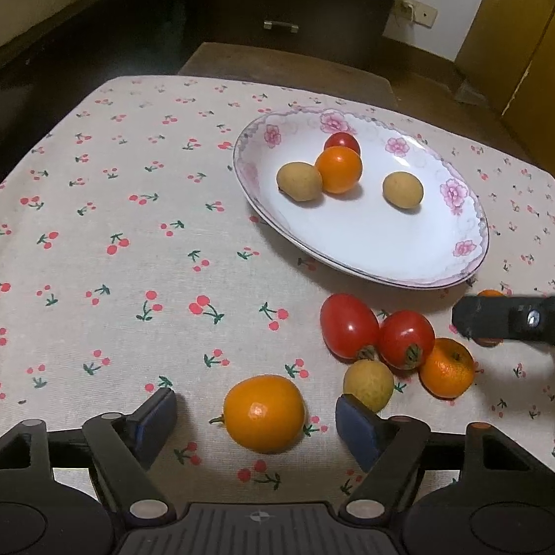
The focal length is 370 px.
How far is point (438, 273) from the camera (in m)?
0.208
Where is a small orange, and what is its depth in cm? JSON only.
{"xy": [447, 371], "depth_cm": 17.4}
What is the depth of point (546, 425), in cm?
18.6
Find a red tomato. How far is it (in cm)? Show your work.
Pixel: (348, 324)
Edge pixels: (328, 298), (363, 348)
Span in pixels = sqrt((363 - 328)^2 + (348 - 298)^2) = 61 px
Real span ≈ 3.1 cm
Depth = focal length * real span / span in pixels = 370 * 3.1 / 61 = 18.8 cm
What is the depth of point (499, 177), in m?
0.322
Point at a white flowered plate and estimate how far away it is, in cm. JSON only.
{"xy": [436, 244], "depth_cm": 23.6}
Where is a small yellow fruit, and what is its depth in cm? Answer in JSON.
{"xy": [368, 379], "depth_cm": 16.6}
